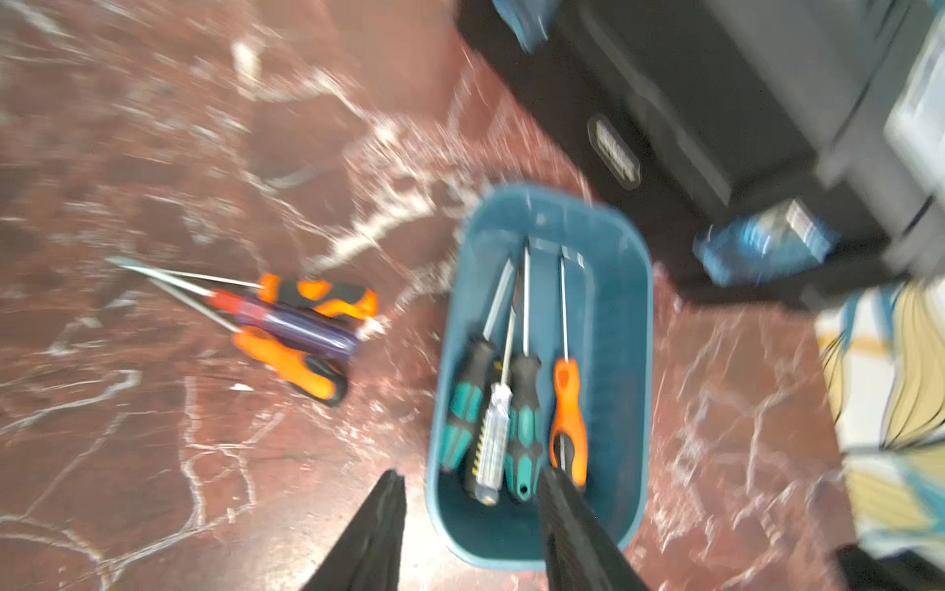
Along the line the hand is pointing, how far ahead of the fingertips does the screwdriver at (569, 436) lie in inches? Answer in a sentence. The screwdriver at (569, 436) is 5.2 inches ahead.
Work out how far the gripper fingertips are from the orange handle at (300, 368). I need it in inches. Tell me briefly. Looks like 7.1 inches.
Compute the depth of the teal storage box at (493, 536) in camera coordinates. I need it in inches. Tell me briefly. Somewhere near 9.1 inches.
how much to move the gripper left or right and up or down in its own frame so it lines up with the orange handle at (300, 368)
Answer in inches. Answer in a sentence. Aligning the claw with the orange handle at (300, 368) in the gripper's own frame takes 4.7 inches to the left and 2.3 inches down.
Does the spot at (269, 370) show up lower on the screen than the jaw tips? No.
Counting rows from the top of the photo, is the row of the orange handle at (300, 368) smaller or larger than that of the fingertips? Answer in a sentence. The row number is smaller for the orange handle at (300, 368).
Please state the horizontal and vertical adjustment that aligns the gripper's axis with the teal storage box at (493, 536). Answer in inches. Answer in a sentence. In the gripper's own frame, pointing the fingers straight at the teal storage box at (493, 536) calls for a shift of 0.6 inches to the right and 6.2 inches down.
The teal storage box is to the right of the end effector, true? yes
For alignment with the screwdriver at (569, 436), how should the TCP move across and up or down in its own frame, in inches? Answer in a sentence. To center the screwdriver at (569, 436) on the tool axis, the gripper moves 3.2 inches to the right and 5.3 inches down.
